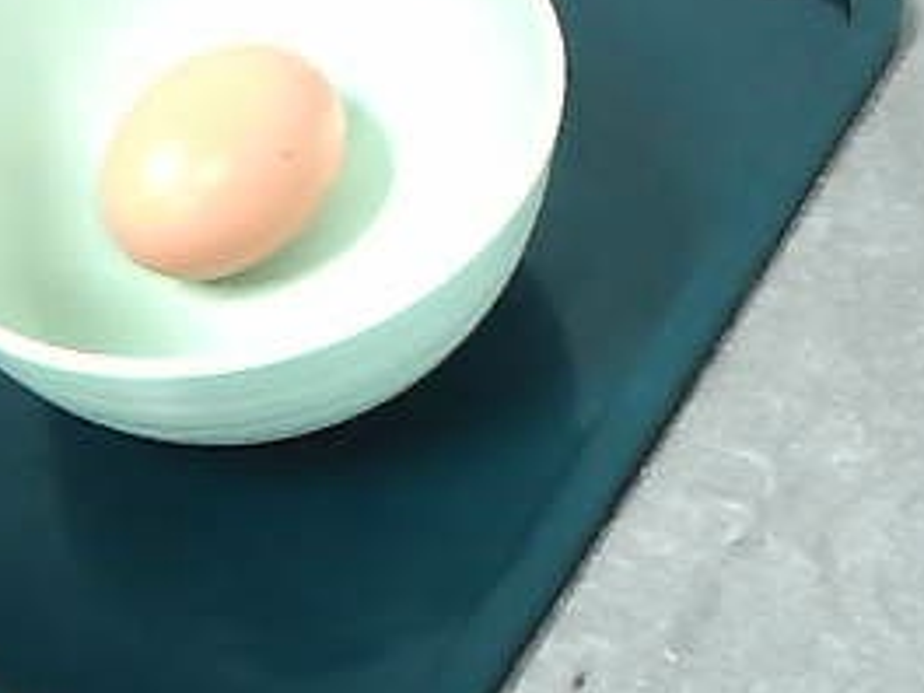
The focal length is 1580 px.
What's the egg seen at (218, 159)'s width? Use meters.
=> roughly 0.054m
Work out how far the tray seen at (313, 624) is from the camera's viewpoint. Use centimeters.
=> 31.0cm, roughly.
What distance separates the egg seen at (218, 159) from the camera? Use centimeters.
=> The egg seen at (218, 159) sits about 31.6cm away.
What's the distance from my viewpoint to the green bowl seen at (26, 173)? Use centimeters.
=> It's 32.1cm away.
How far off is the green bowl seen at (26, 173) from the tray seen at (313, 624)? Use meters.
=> That's roughly 0.109m.
